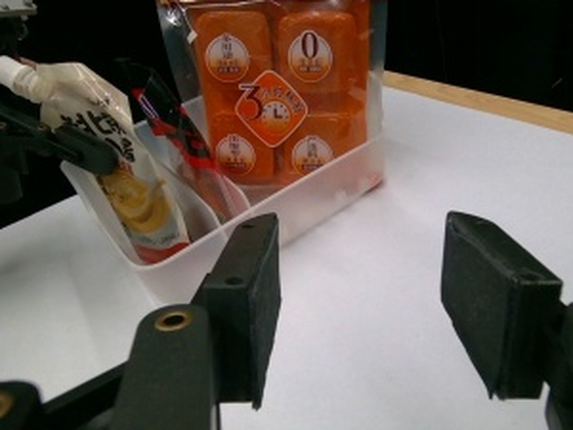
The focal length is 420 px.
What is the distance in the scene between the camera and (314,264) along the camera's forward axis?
12.03 inches

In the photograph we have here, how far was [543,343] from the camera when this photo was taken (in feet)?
0.22

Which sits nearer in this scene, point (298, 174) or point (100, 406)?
point (100, 406)

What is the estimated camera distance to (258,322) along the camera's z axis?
76 mm

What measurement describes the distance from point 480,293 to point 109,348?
27.8cm

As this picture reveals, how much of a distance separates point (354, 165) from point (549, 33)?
4.546ft

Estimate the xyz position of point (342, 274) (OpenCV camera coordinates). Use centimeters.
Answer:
(4.0, 4.2, 29.0)

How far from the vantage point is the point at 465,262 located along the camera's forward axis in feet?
0.28

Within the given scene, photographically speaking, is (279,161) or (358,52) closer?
(358,52)

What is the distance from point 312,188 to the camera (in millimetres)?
311

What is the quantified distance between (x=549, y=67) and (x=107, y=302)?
1.57 meters

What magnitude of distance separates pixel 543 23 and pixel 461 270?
1583 mm

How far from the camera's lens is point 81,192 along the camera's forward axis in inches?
13.01

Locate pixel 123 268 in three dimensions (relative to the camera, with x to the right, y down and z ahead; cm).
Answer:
(-13.6, 4.5, 36.3)

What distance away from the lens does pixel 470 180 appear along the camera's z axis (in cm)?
33.7

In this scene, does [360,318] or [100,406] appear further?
[360,318]

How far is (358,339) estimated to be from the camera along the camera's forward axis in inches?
9.63

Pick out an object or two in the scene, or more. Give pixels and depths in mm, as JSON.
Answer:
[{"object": "spouted pouch", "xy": [127, 169], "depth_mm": 291}]
